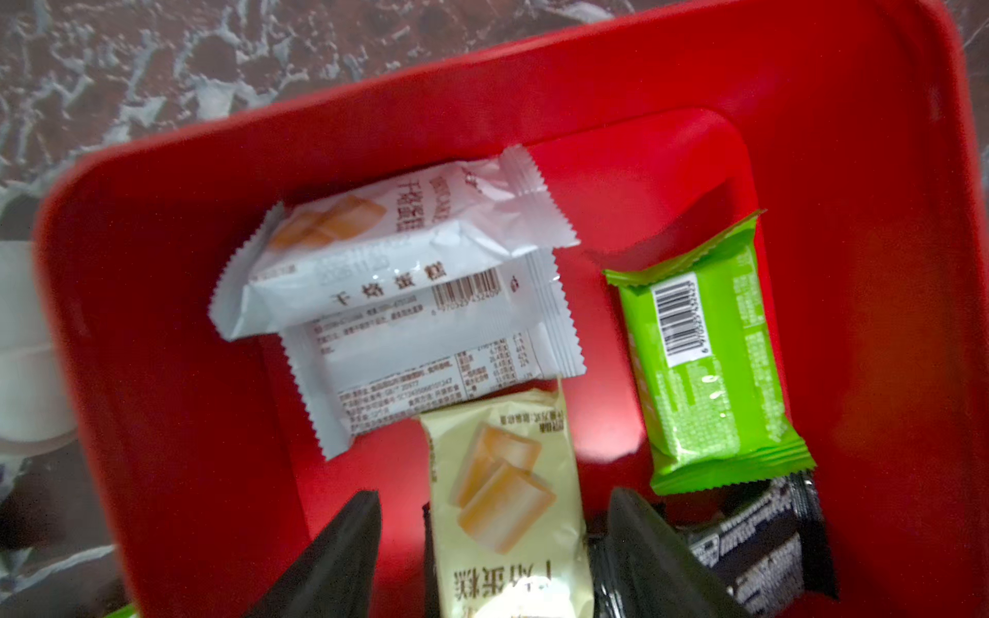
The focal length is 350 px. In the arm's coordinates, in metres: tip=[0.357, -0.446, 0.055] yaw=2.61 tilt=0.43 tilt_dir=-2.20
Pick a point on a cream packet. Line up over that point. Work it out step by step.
Cream packet: at (514, 567)
Going straight down, the gripper lands at: (492, 488)
Gap right in the image ~ 0.006 m
Gap up in the image ~ -0.020 m
Image right, in the arm's axes = (cos(yaw), sin(yaw)) = (cos(2.61), sin(2.61)) = (-0.862, 0.507)
Image up, in the arm's axes = (-sin(yaw), cos(yaw)) = (-0.507, -0.862)
Move = gap right * image right + gap up * image up = 0.006 * (-0.862, 0.507) + (-0.020) * (-0.507, -0.862) = (0.005, 0.020) m
Goal = tip + move = (0.357, -0.446) + (0.005, 0.020) = (0.362, -0.426) m
Distance to move = sqrt(0.005**2 + 0.020**2) = 0.021 m
Already lined up (within 0.02 m)? 0.021 >= 0.02, so no
